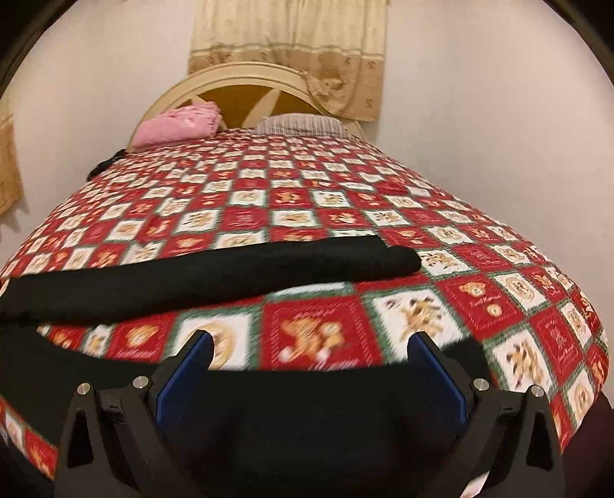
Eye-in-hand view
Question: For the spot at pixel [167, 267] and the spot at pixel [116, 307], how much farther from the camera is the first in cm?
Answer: 6.0

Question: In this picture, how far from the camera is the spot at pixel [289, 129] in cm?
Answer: 125.1

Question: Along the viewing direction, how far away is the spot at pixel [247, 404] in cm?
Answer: 13.4

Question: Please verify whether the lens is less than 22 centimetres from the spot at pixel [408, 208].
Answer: No

